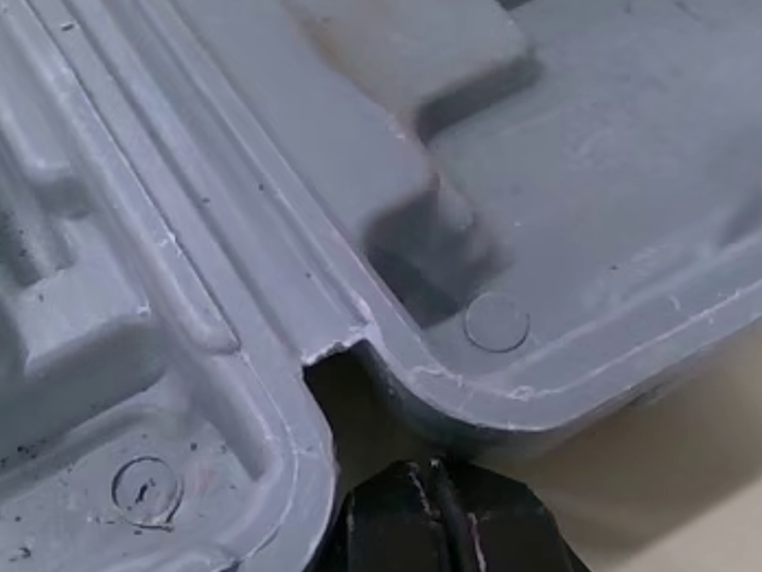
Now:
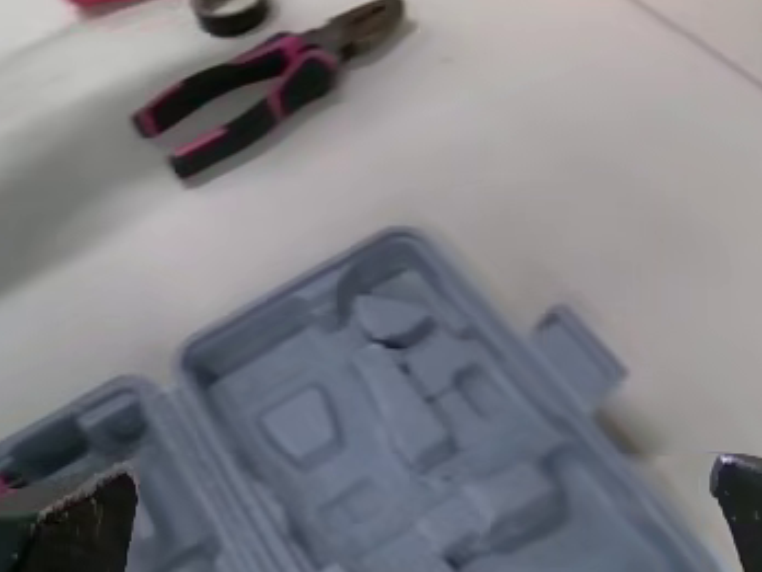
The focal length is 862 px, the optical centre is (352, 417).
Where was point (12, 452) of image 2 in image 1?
out of view
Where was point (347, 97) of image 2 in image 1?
out of view
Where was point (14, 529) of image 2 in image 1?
on the gripper
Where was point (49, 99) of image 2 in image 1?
out of view
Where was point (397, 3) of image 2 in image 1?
out of view
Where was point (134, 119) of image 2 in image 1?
out of view
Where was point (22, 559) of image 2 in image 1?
on the gripper
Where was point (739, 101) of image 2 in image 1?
out of view
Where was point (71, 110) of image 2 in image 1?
out of view
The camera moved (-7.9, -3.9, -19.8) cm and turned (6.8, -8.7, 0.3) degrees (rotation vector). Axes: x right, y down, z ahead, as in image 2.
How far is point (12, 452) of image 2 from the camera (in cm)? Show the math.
In image 1: out of view, so can't triangulate
Depth by eye ≈ 33.3 cm
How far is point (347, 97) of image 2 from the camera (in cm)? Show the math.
In image 1: out of view, so can't triangulate
Depth by eye ≈ 44.9 cm
